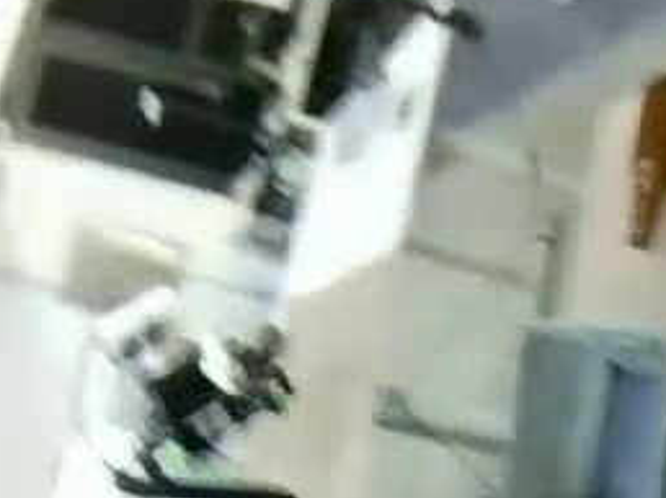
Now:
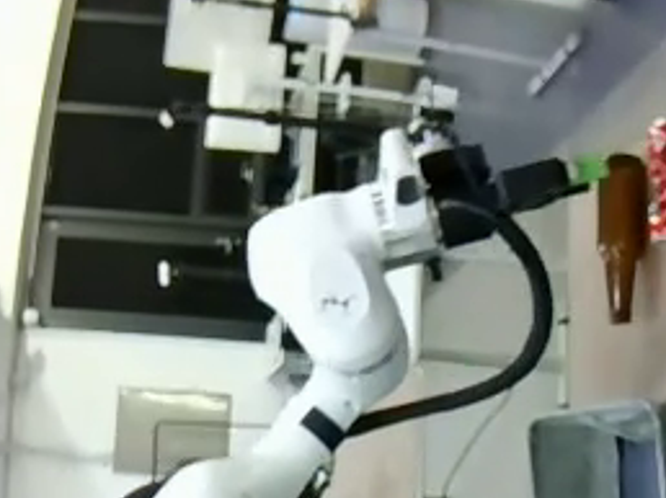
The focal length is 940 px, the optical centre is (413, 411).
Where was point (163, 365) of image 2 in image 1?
[129, 202]
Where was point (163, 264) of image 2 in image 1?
[150, 98]
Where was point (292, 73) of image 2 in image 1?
out of view
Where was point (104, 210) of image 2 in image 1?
[99, 33]
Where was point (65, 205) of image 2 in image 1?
[62, 21]
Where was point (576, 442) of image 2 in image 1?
[571, 360]
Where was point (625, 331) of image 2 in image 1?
[640, 257]
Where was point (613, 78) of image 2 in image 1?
[644, 7]
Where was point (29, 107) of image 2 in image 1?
out of view
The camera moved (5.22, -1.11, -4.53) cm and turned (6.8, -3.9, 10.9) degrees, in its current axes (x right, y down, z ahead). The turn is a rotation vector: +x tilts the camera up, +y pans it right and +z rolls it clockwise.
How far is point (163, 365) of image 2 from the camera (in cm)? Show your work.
Same point in image 1: (129, 202)
Lens distortion: too large to triangulate
Depth by eye ≈ 538.8 cm
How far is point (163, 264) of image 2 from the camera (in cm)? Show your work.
Same point in image 1: (150, 98)
Lens distortion: too large to triangulate
Depth by eye ≈ 546.0 cm
